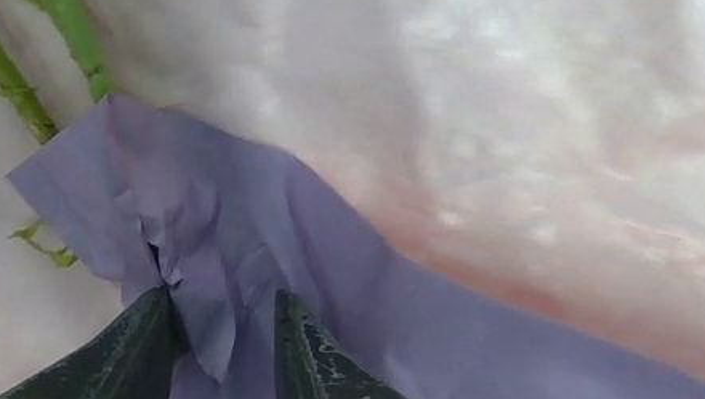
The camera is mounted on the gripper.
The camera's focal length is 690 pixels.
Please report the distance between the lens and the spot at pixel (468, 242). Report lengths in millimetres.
The distance between the lens and the spot at pixel (468, 242) is 138 millimetres.
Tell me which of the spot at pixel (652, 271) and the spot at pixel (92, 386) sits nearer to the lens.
Looking at the spot at pixel (652, 271) and the spot at pixel (92, 386), what sits nearer the lens is the spot at pixel (92, 386).
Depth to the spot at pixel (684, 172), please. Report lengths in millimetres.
From where the picture was taken, the spot at pixel (684, 172) is about 135 millimetres away.
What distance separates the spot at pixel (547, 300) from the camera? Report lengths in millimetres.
The estimated depth of the spot at pixel (547, 300) from the camera is 139 millimetres.
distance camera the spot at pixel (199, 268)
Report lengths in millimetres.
The spot at pixel (199, 268) appears at a camera distance of 139 millimetres.
